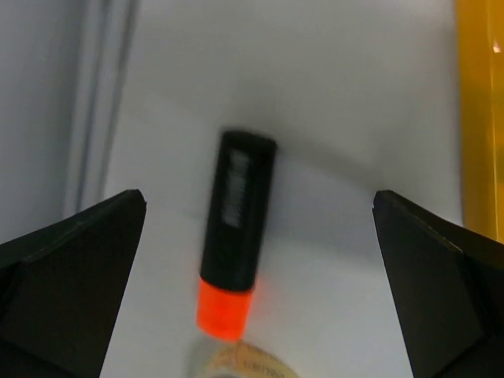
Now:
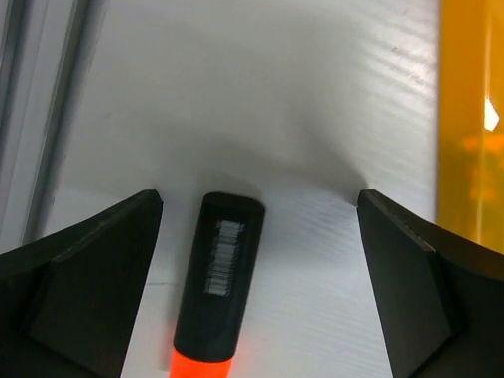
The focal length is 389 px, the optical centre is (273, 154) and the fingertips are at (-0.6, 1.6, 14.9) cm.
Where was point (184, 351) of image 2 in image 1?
[208, 279]
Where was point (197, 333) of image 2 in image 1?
[218, 263]
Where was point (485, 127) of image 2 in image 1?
out of view
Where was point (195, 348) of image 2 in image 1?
[217, 277]
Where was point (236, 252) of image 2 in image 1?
[247, 186]
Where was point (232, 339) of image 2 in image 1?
[250, 272]
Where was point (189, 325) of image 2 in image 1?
[211, 255]
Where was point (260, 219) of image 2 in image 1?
[270, 156]
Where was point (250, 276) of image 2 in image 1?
[264, 211]
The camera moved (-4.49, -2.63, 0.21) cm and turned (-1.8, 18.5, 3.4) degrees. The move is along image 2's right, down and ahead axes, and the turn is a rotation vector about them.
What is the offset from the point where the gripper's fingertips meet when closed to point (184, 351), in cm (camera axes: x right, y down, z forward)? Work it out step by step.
Same point in image 1: (208, 279)
Lens distortion: small
With the camera's turn undone = (208, 279) rotated by (1.8, -18.5, -3.4) degrees = (76, 287)
Shift in x = 76 − 184 = -108 px
Pixels from centre = 76 − 273 = -197 px
Depth = (focal length × move right − pixels from centre × move ahead) ÷ shift = (389 × (-4.49) − (-197) × 0.21) ÷ (-108) = (-1746.61 − (-41.37)) ÷ (-108) = -1705.24 ÷ (-108) = 15.8 cm
Right of the camera = (x − centre x) × depth ÷ focal length = (184 − 273) × 15.8 ÷ 389 = -3.6 cm
Down from the camera = (y − centre y) × depth ÷ focal length = (351 − 154) × 15.8 ÷ 389 = 8.0 cm
Offset = (right, down, depth) − fingertips = (-3.6, 8.0, 15.8) − (-0.6, 1.6, 14.9) = (-3.0, 6.4, 0.9) cm
Is that point where the fingertips would close? no
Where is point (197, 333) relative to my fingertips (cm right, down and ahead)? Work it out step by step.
Same point in image 1: (218, 263)
Lens distortion: small
With the camera's turn undone = (218, 263) rotated by (1.8, -18.5, -3.4) degrees = (87, 268)
Shift in x = 87 − 197 = -110 px
Pixels from centre = 87 − 273 = -186 px
Depth = (focal length × move right − pixels from centre × move ahead) ÷ shift = (389 × (-4.49) − (-186) × 0.21) ÷ (-110) = (-1746.61 − (-39.06)) ÷ (-110) = -1707.55 ÷ (-110) = 15.5 cm
Right of the camera = (x − centre x) × depth ÷ focal length = (197 − 273) × 15.5 ÷ 389 = -3.0 cm
Down from the camera = (y − centre y) × depth ÷ focal length = (333 − 154) × 15.5 ÷ 389 = 7.1 cm
Offset = (right, down, depth) − fingertips = (-3.0, 7.1, 15.5) − (-0.6, 1.6, 14.9) = (-2.4, 5.5, 0.6) cm
Is that point where the fingertips would close? no
